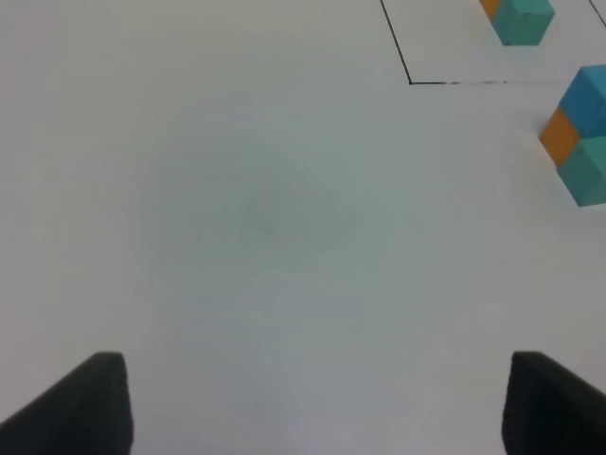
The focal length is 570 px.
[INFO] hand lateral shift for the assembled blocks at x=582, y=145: right by 21.2 cm
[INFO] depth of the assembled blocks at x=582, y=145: 45.1 cm
